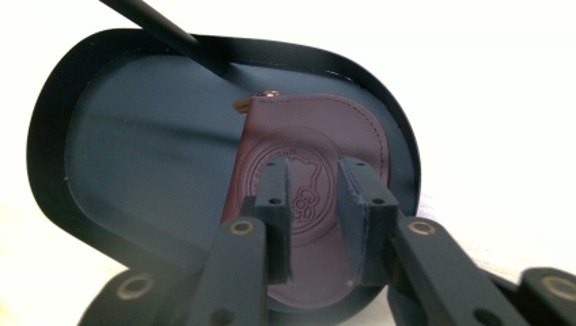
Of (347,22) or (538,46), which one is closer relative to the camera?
(538,46)

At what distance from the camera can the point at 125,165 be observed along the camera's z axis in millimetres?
234

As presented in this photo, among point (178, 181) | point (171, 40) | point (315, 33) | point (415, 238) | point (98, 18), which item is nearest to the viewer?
point (415, 238)

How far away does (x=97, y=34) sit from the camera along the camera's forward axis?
22.3 centimetres

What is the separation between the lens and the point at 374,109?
167 mm

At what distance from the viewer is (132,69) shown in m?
0.246

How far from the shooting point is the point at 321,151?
0.484 feet

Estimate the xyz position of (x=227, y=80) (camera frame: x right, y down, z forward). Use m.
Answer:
(-0.042, -0.058, 0.208)

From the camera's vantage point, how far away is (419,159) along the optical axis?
0.469ft

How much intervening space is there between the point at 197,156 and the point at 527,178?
0.627ft

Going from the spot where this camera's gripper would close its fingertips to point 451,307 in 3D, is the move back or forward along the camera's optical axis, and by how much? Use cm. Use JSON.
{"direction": "back", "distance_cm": 6.5}

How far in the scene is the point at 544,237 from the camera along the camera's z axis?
13.5 centimetres

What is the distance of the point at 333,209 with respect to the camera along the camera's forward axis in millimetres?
142

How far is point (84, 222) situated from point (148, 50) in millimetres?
149

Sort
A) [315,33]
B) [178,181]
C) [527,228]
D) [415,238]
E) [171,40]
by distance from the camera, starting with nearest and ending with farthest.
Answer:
[415,238]
[527,228]
[171,40]
[315,33]
[178,181]

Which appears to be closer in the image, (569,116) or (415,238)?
(415,238)

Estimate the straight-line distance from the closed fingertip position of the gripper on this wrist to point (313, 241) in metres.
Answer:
0.045

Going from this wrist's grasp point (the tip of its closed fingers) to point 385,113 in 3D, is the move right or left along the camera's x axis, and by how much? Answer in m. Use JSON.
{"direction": "right", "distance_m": 0.046}

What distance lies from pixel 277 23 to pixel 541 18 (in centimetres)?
14.7

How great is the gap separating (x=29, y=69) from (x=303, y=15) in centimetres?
29.8

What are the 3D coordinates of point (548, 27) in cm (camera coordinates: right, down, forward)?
(13.0, -6.7, 14.6)

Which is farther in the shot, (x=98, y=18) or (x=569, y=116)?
(x=98, y=18)

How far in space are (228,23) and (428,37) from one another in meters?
0.138

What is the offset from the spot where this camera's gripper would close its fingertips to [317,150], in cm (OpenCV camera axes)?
(0.6, -1.3, 3.6)

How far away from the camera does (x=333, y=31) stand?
187mm

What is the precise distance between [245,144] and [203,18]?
0.421 feet

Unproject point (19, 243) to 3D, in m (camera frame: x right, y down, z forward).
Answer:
(-0.244, 0.074, 0.267)
